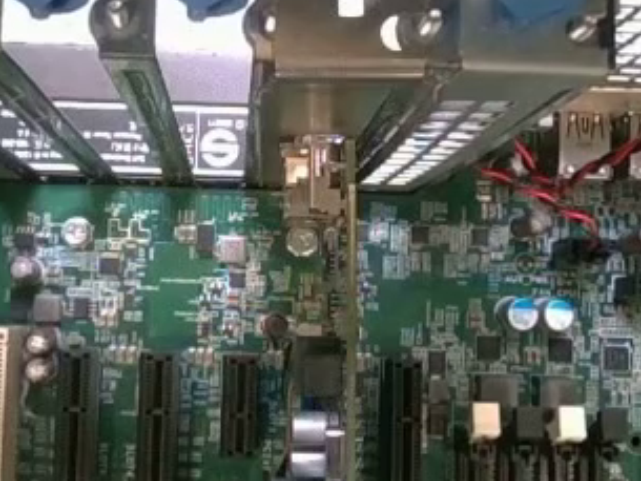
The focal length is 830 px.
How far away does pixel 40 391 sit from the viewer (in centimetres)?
20.4

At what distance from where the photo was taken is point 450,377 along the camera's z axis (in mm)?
217

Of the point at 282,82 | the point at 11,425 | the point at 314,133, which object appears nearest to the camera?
the point at 282,82

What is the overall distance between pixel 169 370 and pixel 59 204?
52 mm

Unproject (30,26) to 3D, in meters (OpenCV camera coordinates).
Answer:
(-0.038, -0.028, 0.104)

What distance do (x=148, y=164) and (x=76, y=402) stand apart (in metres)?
0.063

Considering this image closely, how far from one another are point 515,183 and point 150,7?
0.414 feet

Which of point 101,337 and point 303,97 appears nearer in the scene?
point 303,97

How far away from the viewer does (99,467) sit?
205mm

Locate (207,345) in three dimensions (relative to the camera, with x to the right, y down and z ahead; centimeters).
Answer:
(-2.9, 2.7, 21.2)

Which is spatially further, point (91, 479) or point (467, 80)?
point (91, 479)

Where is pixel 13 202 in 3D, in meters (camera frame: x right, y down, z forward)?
(-0.080, -0.010, 0.210)

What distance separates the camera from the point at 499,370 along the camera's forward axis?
21.9 cm

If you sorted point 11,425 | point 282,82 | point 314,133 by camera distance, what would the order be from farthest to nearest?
1. point 11,425
2. point 314,133
3. point 282,82

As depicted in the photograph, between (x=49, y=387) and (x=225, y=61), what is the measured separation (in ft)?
0.406

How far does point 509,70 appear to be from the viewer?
4.40 inches

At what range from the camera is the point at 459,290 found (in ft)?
0.721

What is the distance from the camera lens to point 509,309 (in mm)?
213

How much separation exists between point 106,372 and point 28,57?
11.6 cm

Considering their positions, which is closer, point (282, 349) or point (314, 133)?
point (314, 133)

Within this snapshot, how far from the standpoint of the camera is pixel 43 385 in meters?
0.203

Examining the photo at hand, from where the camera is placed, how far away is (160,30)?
10.7cm
